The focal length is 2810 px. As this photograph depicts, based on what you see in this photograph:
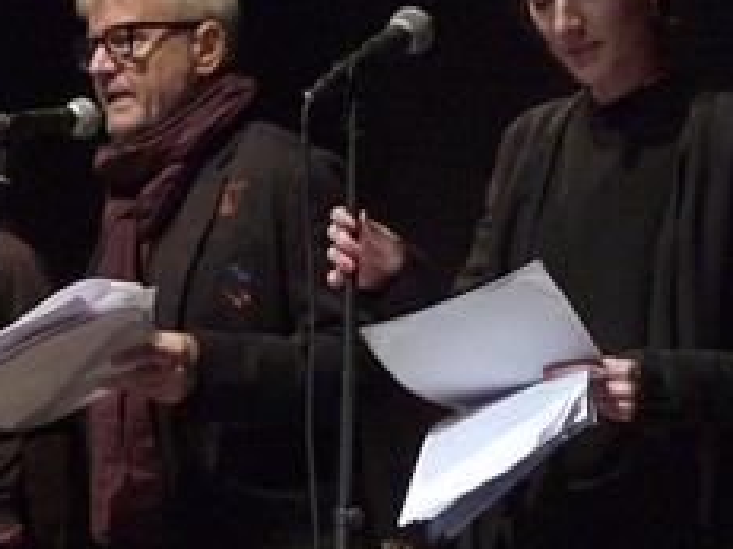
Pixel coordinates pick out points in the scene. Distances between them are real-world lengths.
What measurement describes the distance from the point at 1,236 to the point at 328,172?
59.1 inches

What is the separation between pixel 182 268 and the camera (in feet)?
11.7

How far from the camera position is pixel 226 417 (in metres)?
3.35

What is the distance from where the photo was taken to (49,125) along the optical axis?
3.70m

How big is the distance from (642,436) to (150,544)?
0.85 meters

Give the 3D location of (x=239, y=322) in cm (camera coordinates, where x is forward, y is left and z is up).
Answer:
(353, 16, -6)

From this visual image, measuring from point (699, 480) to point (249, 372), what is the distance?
65cm

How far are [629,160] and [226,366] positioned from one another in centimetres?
60

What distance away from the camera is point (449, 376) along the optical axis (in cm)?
297

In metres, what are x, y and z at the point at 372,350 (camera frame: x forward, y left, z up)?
(3.02, -0.01, -0.08)

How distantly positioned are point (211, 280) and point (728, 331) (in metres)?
0.83

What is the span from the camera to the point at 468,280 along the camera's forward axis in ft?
10.3

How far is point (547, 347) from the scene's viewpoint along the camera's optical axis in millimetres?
2849

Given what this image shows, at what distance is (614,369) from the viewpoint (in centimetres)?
277

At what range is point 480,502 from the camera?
9.16 ft

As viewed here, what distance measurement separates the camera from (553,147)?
3.09 metres

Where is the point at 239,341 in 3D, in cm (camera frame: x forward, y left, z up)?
(335, 15, -8)
